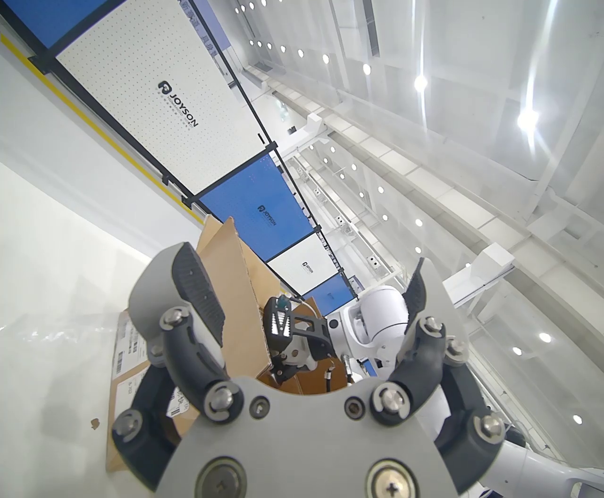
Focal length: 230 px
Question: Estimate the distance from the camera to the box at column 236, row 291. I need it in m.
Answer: 0.26 meters

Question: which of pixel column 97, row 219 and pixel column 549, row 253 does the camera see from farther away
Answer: pixel column 549, row 253

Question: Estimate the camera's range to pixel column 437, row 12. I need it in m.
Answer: 3.19 meters

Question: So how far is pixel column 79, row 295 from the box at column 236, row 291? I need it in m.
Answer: 0.29 meters

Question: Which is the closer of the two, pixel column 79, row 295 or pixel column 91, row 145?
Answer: pixel column 79, row 295

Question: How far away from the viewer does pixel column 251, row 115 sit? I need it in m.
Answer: 2.12 meters

